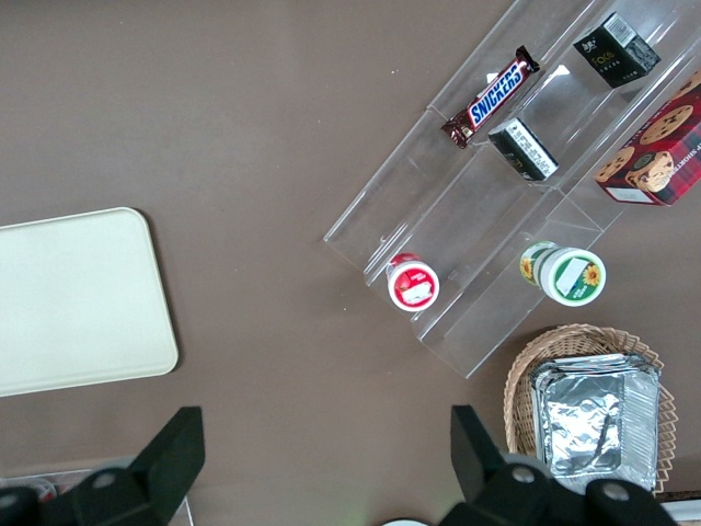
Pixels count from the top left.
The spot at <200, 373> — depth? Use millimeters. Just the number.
644
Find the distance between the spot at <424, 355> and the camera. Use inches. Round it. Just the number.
25
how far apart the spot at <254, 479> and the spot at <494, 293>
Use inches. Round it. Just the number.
18
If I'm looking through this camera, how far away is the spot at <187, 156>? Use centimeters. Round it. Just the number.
59
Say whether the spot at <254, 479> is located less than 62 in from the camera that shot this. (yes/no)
yes
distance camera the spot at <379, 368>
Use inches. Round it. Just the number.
25
